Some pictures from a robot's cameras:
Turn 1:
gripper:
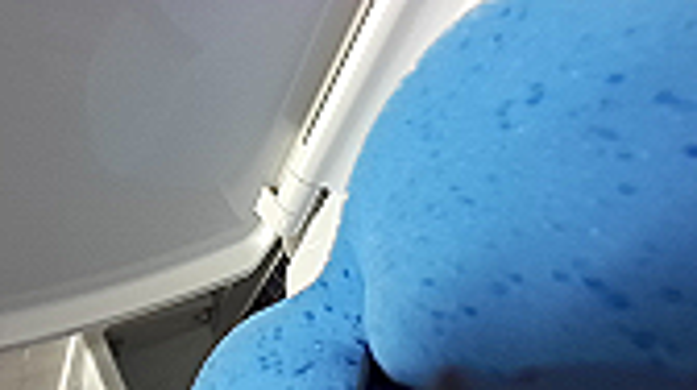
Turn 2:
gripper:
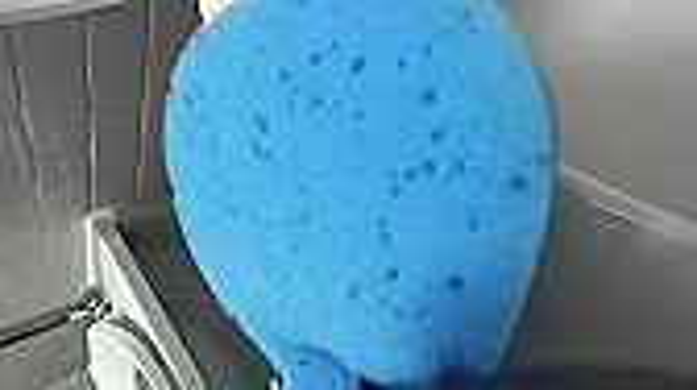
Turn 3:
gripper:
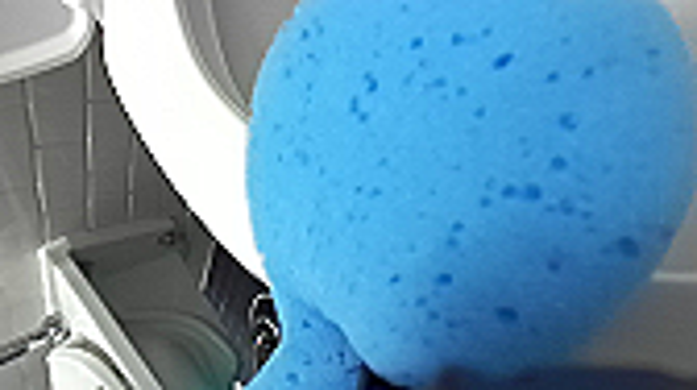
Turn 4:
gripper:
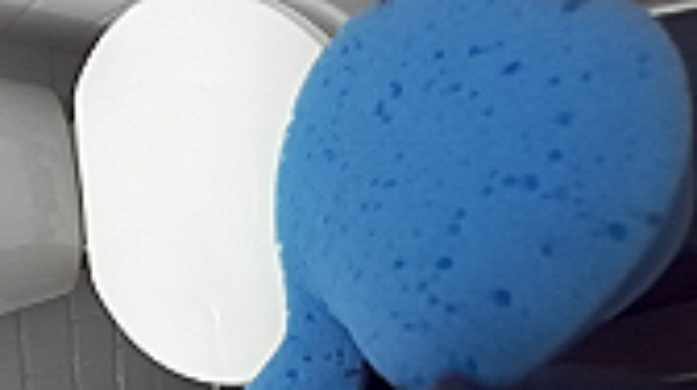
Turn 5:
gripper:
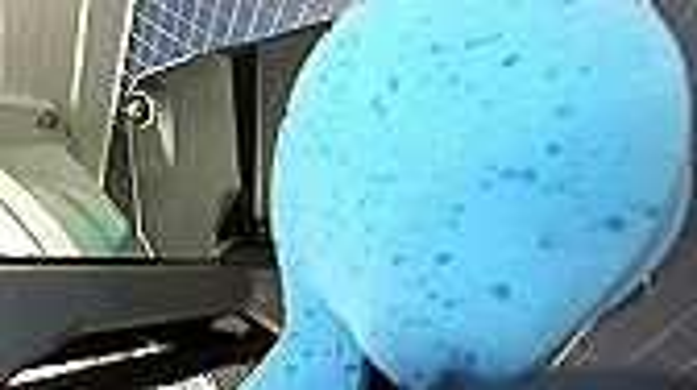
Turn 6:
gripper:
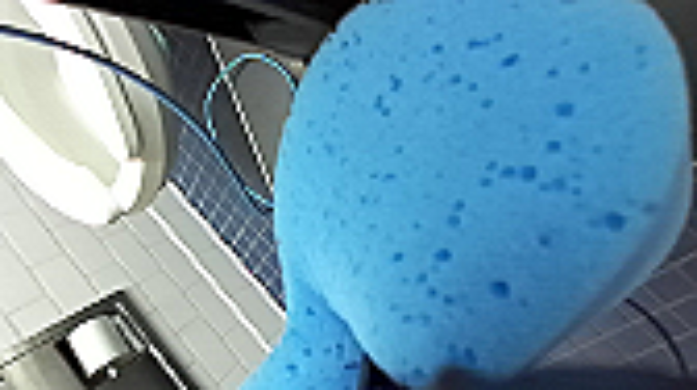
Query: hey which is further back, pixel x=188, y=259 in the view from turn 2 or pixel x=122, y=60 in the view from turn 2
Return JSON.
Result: {"result": "pixel x=188, y=259 in the view from turn 2"}
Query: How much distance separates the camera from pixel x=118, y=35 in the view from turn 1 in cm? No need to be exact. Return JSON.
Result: {"result_cm": 19}
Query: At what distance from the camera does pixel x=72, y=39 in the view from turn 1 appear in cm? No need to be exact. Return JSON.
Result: {"result_cm": 18}
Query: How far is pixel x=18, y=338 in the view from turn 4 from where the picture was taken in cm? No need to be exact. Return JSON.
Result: {"result_cm": 66}
